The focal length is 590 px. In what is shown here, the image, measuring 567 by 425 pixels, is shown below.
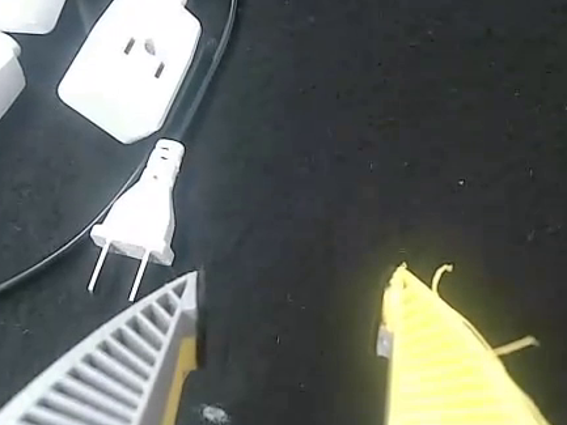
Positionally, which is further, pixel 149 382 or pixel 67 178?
pixel 67 178

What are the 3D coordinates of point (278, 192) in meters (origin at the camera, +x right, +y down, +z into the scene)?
(-0.002, -0.006, 0.194)

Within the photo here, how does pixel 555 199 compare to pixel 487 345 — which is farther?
pixel 555 199

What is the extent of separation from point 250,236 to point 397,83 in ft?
0.259

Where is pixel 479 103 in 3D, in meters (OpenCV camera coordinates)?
(0.069, -0.038, 0.211)

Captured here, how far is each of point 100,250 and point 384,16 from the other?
0.136 m

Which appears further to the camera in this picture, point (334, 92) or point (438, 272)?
point (334, 92)

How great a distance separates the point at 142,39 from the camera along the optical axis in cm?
18.5

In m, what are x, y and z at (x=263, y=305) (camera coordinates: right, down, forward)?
(-0.006, 0.028, 0.178)

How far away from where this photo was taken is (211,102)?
0.207 m

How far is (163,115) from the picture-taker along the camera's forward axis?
18.8 centimetres

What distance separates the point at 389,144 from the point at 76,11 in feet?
0.415

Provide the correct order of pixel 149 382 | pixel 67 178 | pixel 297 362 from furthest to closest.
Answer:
pixel 67 178
pixel 297 362
pixel 149 382

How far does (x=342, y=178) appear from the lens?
0.197 metres

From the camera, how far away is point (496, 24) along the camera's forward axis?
8.94 inches

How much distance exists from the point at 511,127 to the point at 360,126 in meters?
0.051

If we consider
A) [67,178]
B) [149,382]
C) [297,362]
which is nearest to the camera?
[149,382]

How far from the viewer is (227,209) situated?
0.190 m

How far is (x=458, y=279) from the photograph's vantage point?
18.4 centimetres

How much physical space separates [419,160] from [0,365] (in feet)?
0.471

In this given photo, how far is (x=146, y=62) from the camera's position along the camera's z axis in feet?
0.605

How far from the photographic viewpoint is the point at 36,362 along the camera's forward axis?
169mm

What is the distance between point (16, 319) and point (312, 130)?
11.1 centimetres
